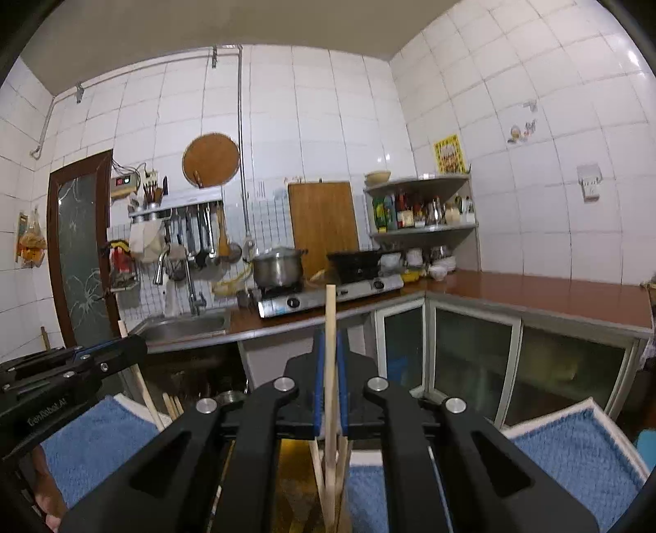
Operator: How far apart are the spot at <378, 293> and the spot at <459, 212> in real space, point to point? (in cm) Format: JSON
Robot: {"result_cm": 77.9}
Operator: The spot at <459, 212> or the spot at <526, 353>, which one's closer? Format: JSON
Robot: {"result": "spot at <526, 353>"}
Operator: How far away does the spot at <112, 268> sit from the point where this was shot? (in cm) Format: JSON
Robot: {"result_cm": 107.5}
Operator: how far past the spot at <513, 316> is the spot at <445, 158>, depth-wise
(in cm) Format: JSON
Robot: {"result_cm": 81.6}
